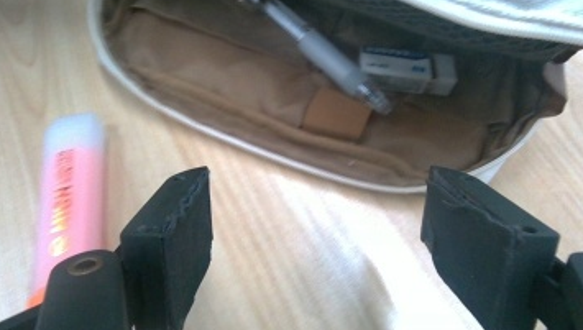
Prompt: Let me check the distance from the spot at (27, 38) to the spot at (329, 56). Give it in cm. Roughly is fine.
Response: About 18 cm apart.

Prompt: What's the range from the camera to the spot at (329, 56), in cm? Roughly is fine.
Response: That's 17 cm.

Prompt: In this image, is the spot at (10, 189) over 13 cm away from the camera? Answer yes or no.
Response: yes

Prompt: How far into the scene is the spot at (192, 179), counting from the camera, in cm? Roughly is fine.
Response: About 9 cm from the camera.

